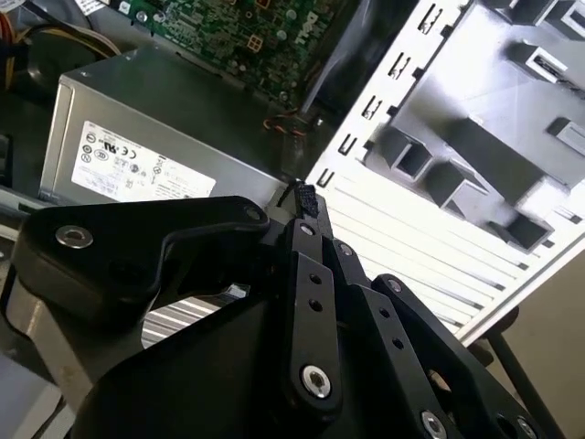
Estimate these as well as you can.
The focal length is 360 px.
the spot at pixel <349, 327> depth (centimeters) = 9
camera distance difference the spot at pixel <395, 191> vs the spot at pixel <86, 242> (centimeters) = 32
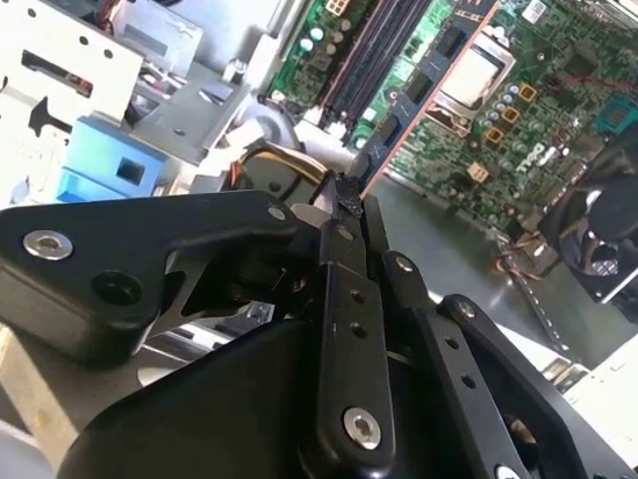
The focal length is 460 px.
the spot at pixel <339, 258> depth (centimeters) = 11
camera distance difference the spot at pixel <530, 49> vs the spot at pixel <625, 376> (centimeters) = 6
